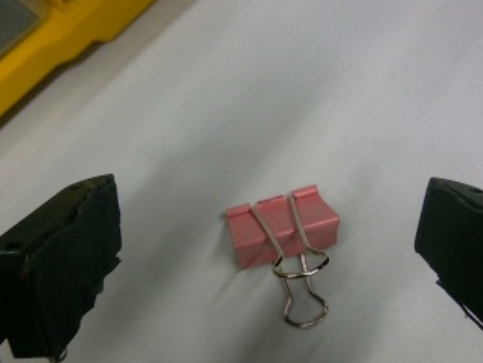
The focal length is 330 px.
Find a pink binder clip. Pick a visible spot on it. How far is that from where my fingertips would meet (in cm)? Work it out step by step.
Where the fingertips would meet: at (265, 202), depth ~ 11.4 cm
Pink binder clip: at (275, 228), depth ~ 13.4 cm
Forward = object depth - fingertip depth = 13.4 - 11.4 = 2.0 cm
Right of the fingertips ~ 0.6 cm
Down from the fingertips ~ 1.2 cm
Straight-line distance = sqrt(forward**2 + right**2 + down**2) = sqrt(2.0**2 + 0.6**2 + 1.2**2) = 2.4 cm
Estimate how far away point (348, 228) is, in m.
0.146
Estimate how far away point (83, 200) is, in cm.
7.7
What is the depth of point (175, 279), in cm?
14.3
